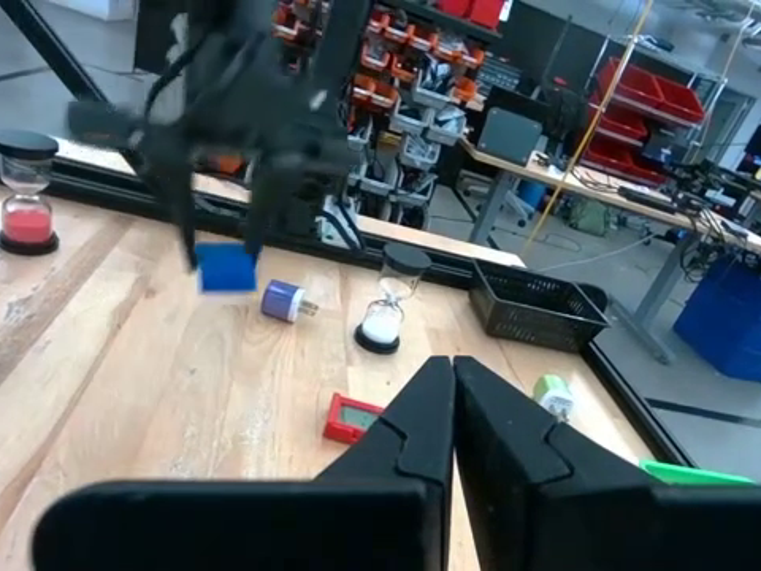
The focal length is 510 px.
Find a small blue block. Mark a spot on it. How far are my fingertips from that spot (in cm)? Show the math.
Where the fingertips would meet: at (450, 375), depth ~ 10.9 cm
Small blue block: at (227, 267), depth ~ 31.0 cm
Forward = object depth - fingertip depth = 31.0 - 10.9 = 20.1 cm
Right of the fingertips ~ -11.5 cm
Down from the fingertips ~ -3.1 cm
Distance = sqrt(forward**2 + right**2 + down**2) = sqrt(20.1**2 + (-11.5)**2 + (-3.1)**2) = 23.4 cm
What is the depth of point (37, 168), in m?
0.428
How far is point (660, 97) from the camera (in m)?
4.562
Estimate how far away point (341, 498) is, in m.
0.035
